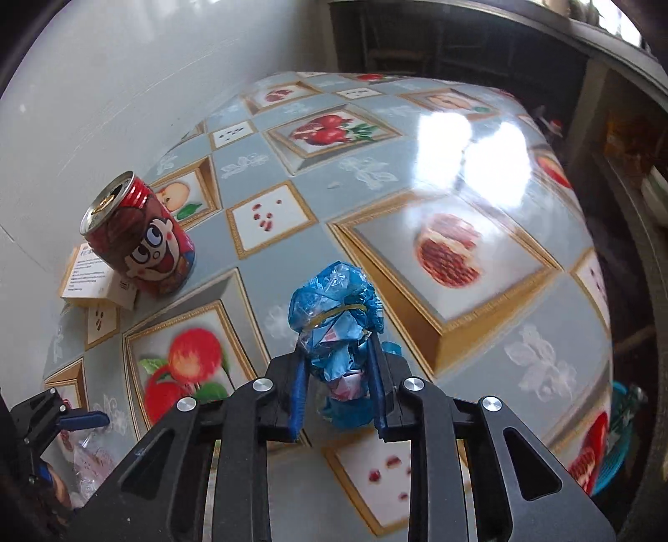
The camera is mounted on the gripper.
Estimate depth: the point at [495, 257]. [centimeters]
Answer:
15.7 cm
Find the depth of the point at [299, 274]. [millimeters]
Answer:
169 mm
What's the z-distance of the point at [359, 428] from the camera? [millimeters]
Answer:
116 mm
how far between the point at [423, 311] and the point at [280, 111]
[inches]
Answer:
13.7 in
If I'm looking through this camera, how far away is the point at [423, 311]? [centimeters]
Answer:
14.6 cm
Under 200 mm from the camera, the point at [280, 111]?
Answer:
Nope
